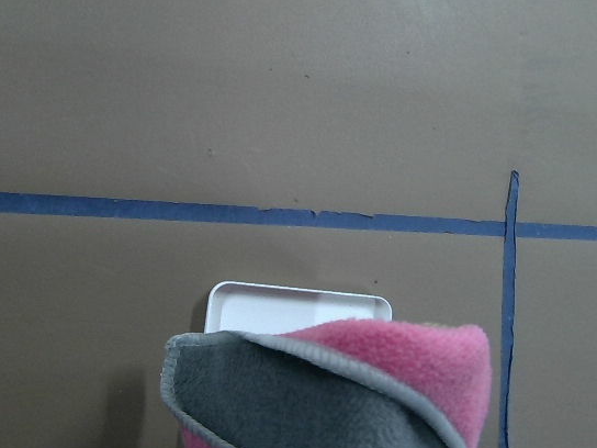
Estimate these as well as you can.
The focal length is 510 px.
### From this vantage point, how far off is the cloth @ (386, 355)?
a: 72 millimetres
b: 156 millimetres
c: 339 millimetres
b: 156 millimetres

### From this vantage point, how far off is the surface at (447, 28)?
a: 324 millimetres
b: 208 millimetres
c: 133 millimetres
a: 324 millimetres

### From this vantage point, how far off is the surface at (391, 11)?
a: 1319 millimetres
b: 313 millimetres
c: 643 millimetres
b: 313 millimetres

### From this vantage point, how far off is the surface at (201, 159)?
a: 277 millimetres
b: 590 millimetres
a: 277 millimetres

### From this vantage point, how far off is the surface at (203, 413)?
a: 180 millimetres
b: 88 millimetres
a: 180 millimetres

